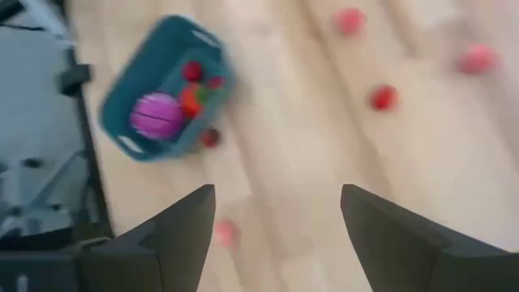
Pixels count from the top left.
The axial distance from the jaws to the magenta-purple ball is 193 millimeters.
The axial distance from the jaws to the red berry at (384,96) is 173 millimeters.
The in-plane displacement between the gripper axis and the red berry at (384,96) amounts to 119 millimeters right and 10 millimeters up.
